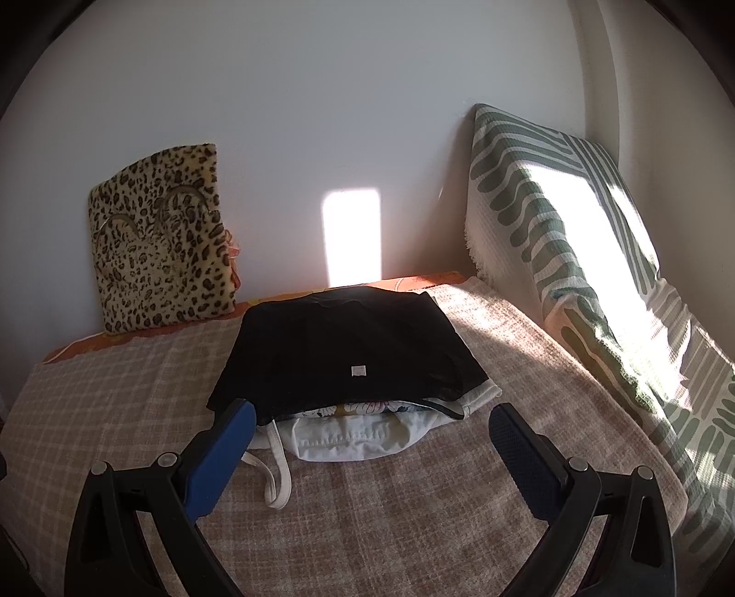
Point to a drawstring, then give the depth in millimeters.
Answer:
[285, 478], 196 millimeters

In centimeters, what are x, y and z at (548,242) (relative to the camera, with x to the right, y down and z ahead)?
(31.8, -13.8, 43.0)

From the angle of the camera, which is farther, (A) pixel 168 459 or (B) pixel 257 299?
(B) pixel 257 299

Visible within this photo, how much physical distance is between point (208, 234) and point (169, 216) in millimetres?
100

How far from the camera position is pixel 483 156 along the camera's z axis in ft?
1.702

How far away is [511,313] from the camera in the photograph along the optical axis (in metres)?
0.442

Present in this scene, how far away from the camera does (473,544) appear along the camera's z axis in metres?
0.162

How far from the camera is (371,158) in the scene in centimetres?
53.8

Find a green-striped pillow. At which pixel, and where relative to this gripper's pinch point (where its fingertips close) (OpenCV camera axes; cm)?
(551, 230), offset (32.5, -19.8, 29.9)

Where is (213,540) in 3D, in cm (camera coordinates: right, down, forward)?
(-13.4, 18.8, 15.9)

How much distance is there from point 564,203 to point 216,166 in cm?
69.1

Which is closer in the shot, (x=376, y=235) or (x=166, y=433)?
(x=166, y=433)

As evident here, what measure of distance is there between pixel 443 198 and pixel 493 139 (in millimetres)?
192

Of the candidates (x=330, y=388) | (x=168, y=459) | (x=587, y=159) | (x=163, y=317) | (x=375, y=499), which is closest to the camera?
(x=168, y=459)

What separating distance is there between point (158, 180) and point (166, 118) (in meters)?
0.149

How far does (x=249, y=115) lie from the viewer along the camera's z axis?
423 millimetres

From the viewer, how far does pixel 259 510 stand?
0.192 m

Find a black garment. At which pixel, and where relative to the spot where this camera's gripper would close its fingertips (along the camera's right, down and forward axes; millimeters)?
(349, 349), offset (-22, -7, 143)

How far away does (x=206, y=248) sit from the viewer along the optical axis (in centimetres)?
44.9

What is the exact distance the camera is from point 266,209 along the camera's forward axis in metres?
0.539
